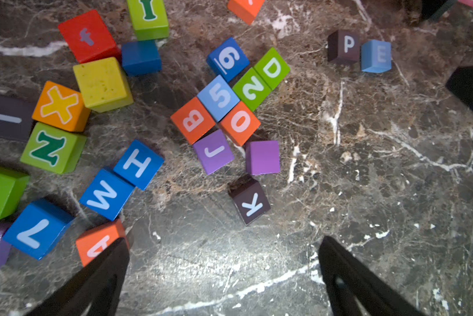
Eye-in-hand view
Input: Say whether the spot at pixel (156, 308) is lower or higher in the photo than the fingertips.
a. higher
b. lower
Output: b.
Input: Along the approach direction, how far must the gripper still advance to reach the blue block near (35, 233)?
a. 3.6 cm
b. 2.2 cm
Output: a.
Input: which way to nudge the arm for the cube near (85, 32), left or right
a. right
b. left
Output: b.
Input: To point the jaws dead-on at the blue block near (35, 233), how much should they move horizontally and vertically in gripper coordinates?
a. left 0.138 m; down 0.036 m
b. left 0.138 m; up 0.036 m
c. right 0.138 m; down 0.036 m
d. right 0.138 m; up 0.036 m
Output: a.
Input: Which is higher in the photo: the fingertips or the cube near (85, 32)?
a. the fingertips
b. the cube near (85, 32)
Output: b.
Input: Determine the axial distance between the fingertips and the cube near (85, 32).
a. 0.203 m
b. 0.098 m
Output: b.
